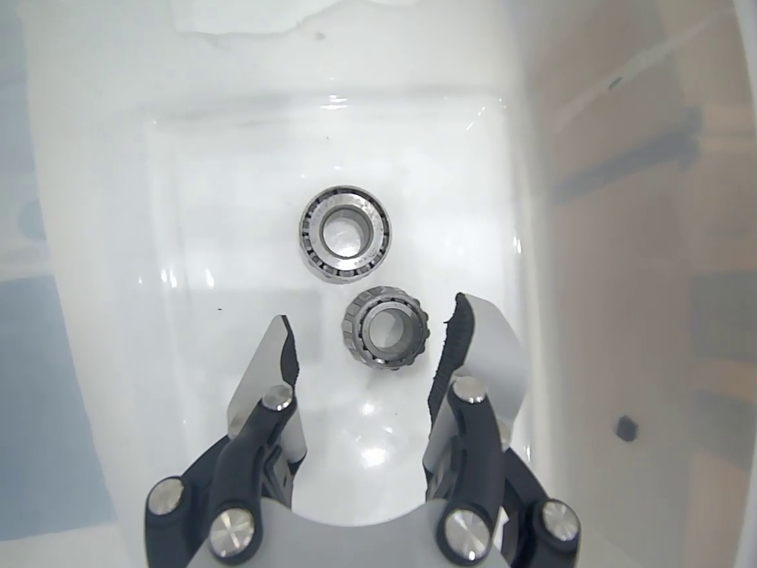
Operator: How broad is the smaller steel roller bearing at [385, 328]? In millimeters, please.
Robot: 38 millimeters
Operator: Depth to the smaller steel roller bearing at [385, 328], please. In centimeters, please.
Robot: 14.5 centimeters
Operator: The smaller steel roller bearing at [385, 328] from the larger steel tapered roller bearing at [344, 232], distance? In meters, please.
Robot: 0.047 meters
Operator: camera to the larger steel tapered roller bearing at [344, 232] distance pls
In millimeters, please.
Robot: 137 millimeters
